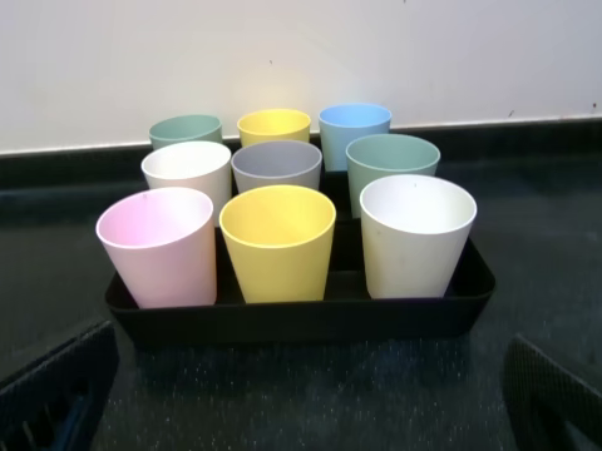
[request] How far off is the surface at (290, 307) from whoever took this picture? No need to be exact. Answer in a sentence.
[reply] In this image, the depth of the surface at (290, 307) is roughly 26 centimetres.
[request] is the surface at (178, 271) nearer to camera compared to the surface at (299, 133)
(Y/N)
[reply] Y.
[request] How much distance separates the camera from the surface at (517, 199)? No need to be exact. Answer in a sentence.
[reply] The surface at (517, 199) lies at roughly 43 centimetres from the camera.
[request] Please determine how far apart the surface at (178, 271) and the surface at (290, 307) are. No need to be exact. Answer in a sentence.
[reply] The 3D distance between the surface at (178, 271) and the surface at (290, 307) comes to 7 centimetres.
